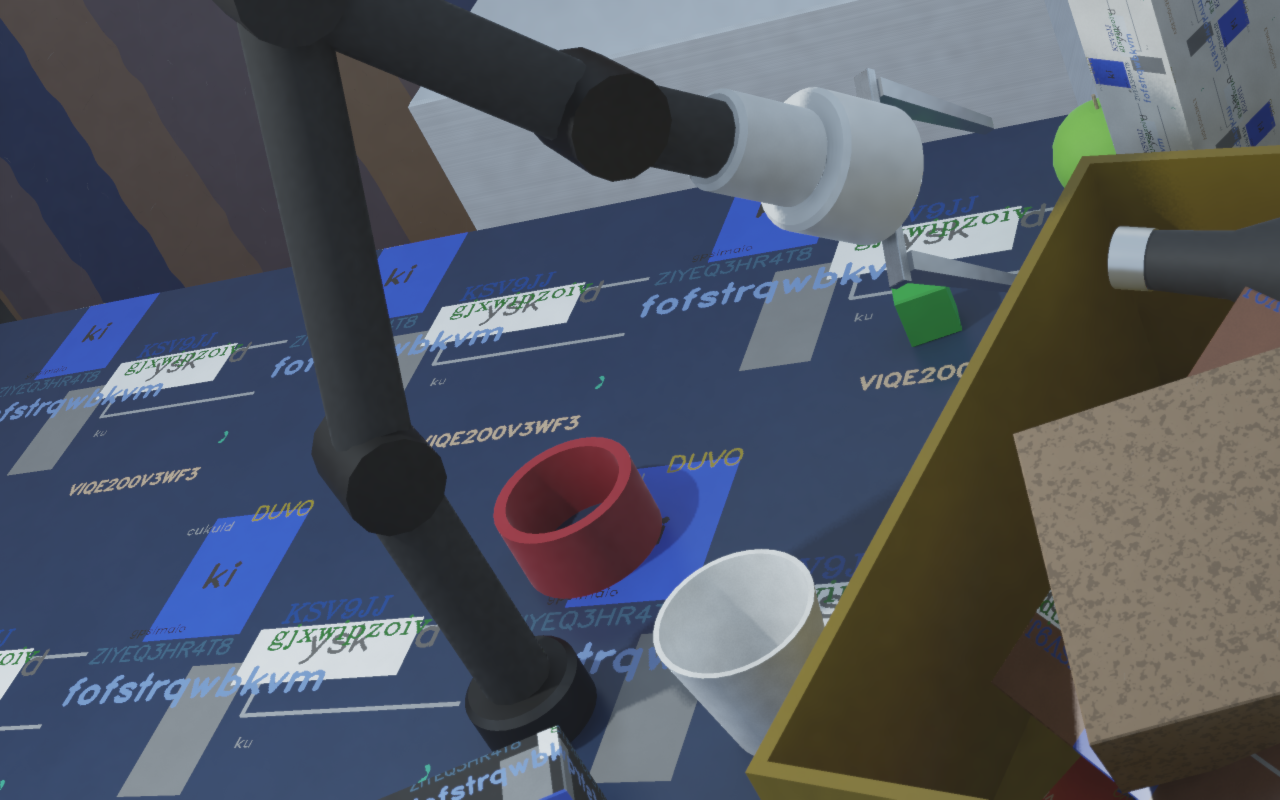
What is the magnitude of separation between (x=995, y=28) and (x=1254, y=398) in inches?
54.88

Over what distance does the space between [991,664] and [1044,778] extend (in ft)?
0.196

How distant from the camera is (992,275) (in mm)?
1032

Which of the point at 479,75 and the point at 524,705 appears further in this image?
the point at 524,705

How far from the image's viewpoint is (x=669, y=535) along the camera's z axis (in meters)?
1.138

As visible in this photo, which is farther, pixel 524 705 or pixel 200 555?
pixel 200 555

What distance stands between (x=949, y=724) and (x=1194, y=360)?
0.928 feet

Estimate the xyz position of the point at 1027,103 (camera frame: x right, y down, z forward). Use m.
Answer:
(0.441, -0.337, 2.125)

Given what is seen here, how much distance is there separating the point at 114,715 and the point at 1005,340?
67.0 centimetres

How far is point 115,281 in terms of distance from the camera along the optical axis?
10.651ft

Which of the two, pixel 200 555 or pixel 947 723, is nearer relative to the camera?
pixel 947 723

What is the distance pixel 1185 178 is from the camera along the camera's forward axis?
0.927 metres

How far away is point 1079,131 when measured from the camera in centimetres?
117.4

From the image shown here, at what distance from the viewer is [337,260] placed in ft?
2.874

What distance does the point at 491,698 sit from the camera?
3.371 feet

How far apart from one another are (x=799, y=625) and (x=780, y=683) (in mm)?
31

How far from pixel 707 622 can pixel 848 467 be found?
17.9 cm

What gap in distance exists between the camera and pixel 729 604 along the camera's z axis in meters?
0.985

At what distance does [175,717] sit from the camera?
1202 millimetres

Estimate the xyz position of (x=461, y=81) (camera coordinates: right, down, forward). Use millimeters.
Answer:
(-82, -147, 861)

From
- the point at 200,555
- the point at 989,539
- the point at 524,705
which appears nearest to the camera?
the point at 989,539

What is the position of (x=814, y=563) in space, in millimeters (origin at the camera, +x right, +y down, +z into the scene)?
(99, 93, 1065)

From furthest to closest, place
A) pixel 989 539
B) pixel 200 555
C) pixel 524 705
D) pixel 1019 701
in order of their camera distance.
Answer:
pixel 200 555 > pixel 524 705 > pixel 989 539 > pixel 1019 701
